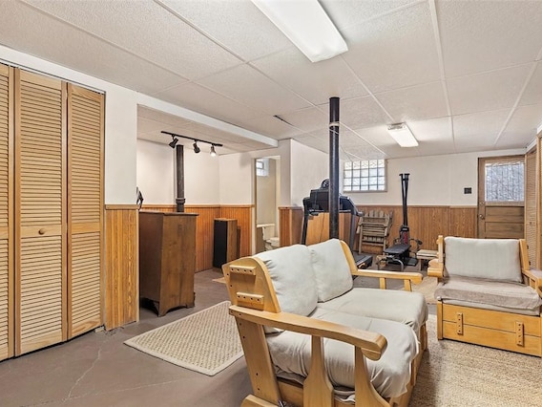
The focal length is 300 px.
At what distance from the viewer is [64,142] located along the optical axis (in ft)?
8.19

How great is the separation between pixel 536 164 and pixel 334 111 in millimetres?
3314

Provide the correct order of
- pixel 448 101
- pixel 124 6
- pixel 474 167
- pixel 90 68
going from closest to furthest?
pixel 124 6 → pixel 90 68 → pixel 448 101 → pixel 474 167

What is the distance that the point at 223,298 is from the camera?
12.4 ft

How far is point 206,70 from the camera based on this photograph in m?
2.54

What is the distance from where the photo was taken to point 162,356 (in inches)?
89.9

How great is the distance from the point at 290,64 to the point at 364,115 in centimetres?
172

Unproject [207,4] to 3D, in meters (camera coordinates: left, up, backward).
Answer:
(0.36, 1.13, -1.72)

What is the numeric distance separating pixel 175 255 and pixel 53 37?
2133 mm

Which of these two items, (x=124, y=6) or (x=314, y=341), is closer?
(x=314, y=341)

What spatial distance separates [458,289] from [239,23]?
262cm

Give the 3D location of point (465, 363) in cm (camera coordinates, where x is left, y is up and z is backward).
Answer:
(-139, -115, -219)

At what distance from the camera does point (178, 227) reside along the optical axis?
3319mm

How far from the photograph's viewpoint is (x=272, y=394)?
1577 millimetres

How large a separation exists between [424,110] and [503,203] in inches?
146

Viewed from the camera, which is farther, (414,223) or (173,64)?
(414,223)

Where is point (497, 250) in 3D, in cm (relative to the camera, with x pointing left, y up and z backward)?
(-209, -44, -281)

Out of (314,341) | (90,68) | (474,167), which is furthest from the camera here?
(474,167)

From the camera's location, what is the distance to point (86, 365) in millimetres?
2166

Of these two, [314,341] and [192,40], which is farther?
[192,40]

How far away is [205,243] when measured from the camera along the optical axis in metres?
5.49

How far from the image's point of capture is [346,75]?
104 inches

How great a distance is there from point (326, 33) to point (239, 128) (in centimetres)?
258
